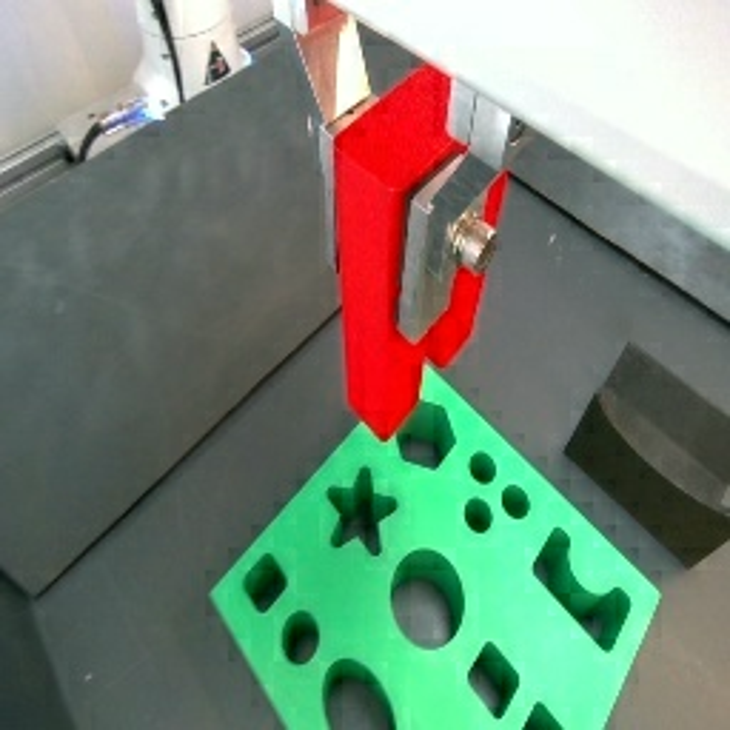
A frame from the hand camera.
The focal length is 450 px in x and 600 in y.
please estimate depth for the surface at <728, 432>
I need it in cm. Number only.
39.0

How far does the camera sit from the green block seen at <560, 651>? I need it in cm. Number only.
30.0

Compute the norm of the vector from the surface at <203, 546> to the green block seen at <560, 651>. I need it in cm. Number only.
28.7

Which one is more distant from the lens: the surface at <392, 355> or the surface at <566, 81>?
surface at <392, 355>

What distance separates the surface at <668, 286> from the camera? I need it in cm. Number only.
52.0

